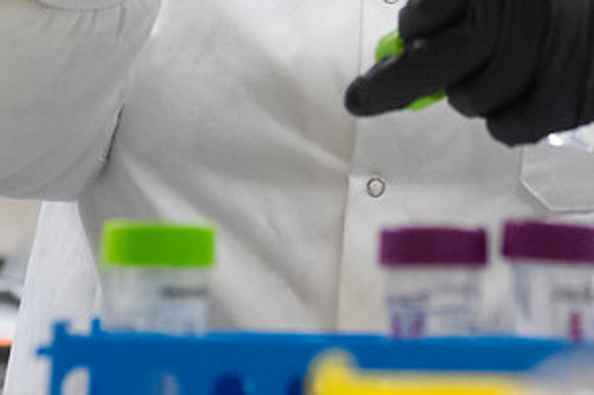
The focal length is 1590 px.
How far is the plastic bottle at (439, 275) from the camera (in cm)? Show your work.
Edges: (432, 225), (432, 337)
Real span: about 4.5 cm
Span in pixels = 337 - 225 = 112 px
Depth = focal length * real span / span in pixels = 1590 * 4.5 / 112 = 63.9 cm
